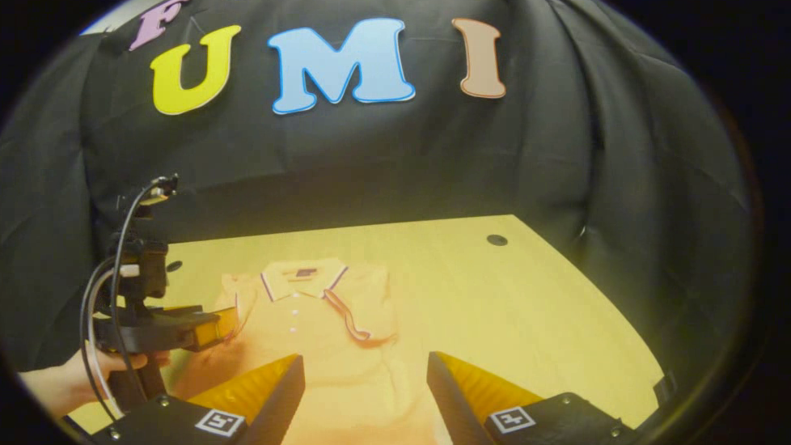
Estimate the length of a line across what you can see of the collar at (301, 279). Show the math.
True span ≈ 15.2 cm
Opposite edges: (263, 282), (341, 277)
Span in the image = √((341 - 263)² + (282 - 277)²) = 78 px
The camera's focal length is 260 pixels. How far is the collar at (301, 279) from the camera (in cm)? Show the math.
Distance = focal length × true span / span in the image = 260 × 15.2 / 78 = 50.7 cm
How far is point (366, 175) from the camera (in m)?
0.629
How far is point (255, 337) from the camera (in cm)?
34.9
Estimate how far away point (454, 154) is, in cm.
61.6
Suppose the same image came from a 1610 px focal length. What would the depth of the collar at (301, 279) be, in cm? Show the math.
Distance = focal length × true span / span in the image = 1610 × 15.2 / 78 = 313.7 cm
